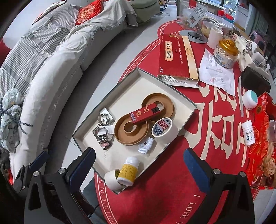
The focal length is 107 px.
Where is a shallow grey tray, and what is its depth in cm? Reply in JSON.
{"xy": [138, 81], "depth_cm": 31.8}
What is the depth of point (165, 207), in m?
0.193
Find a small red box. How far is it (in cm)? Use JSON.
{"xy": [145, 112], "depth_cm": 24.3}
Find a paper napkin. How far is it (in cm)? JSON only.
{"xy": [215, 74], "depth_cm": 27.5}
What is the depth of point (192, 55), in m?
0.295
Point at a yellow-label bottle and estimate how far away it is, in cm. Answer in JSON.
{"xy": [128, 171], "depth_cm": 19.6}
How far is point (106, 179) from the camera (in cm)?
19.8
